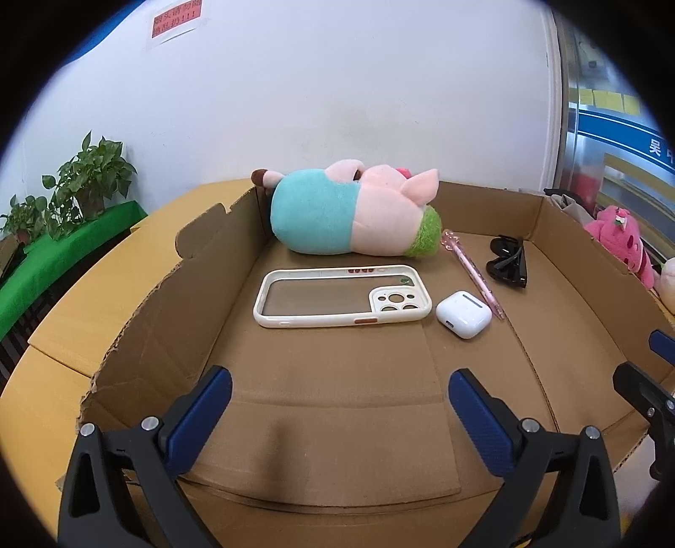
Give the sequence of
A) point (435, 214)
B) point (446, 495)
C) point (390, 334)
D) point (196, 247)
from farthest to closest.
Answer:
1. point (435, 214)
2. point (390, 334)
3. point (196, 247)
4. point (446, 495)

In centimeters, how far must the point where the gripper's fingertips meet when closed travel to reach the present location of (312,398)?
5.1

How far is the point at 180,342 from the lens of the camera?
15.7 centimetres

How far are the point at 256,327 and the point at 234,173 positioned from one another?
77.4cm

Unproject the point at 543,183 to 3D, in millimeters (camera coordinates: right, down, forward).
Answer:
(818, -429, 734)

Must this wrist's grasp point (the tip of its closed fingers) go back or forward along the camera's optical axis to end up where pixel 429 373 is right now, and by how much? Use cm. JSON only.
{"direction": "forward", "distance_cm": 4.5}

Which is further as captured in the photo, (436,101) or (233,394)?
(436,101)

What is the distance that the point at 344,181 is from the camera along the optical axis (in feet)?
0.83

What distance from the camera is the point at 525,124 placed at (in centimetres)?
61.0

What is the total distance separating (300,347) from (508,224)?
37.6 centimetres

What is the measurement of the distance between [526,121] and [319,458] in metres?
1.10

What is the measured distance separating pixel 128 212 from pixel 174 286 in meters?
1.03

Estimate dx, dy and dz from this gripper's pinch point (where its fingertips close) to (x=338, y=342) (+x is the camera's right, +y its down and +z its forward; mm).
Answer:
(0, 7, 71)

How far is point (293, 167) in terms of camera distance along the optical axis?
0.78m

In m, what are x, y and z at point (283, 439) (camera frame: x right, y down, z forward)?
(-0.034, 0.090, 0.136)

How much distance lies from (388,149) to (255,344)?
765 millimetres

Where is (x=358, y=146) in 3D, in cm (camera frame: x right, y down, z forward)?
(6.3, -45.6, 73.5)

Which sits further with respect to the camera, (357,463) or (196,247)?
(196,247)

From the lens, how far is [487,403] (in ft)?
0.24

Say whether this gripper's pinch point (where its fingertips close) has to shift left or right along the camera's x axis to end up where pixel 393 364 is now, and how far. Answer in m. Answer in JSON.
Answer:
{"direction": "right", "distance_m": 0.041}

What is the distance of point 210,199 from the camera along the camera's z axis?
59.8cm

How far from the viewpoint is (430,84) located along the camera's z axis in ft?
1.93

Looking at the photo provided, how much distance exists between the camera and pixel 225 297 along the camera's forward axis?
22.6 cm

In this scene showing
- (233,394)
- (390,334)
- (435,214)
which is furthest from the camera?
(435,214)

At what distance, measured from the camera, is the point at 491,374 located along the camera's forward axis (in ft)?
0.56

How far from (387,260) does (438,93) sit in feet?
2.35

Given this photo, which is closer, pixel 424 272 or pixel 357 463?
pixel 357 463
